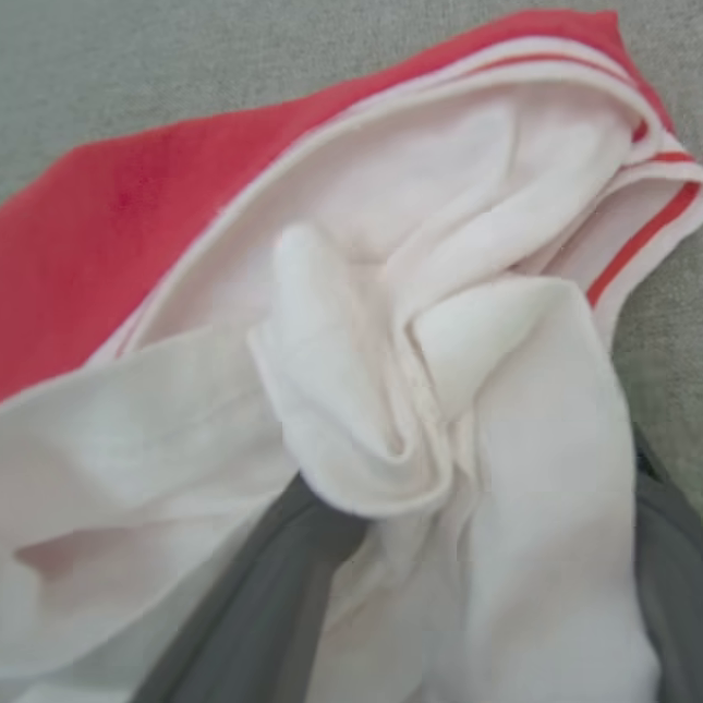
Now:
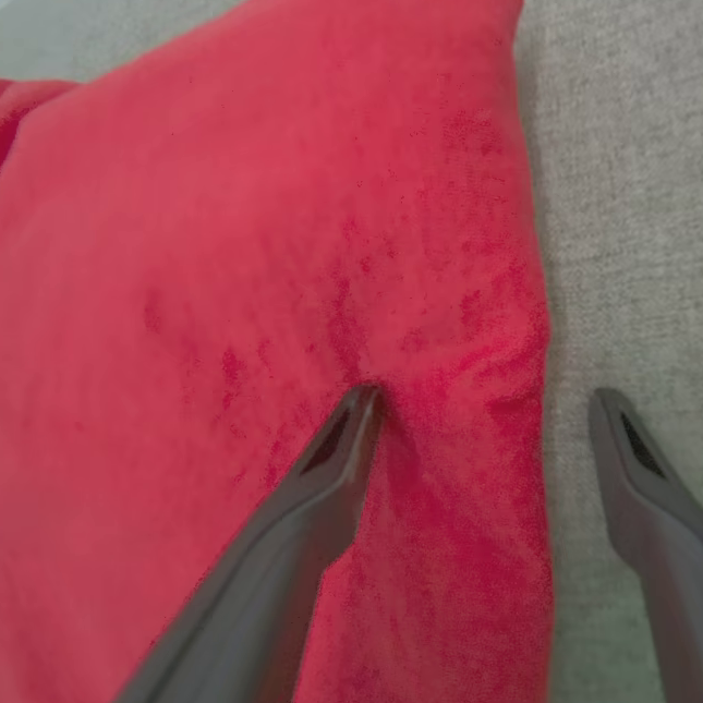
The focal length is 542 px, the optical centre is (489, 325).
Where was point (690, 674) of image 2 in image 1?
on the gripper
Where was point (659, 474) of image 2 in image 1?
on the gripper
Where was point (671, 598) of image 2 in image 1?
on the gripper
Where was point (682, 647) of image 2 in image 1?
on the gripper
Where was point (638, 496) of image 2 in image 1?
on the gripper
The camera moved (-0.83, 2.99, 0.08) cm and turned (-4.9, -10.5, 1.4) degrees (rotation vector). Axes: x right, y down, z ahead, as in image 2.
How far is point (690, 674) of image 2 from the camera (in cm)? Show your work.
In image 1: it moves with the camera, so can't triangulate
Depth ≈ 6.5 cm
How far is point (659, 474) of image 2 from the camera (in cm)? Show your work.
In image 1: it moves with the camera, so can't triangulate
Depth ≈ 8.4 cm
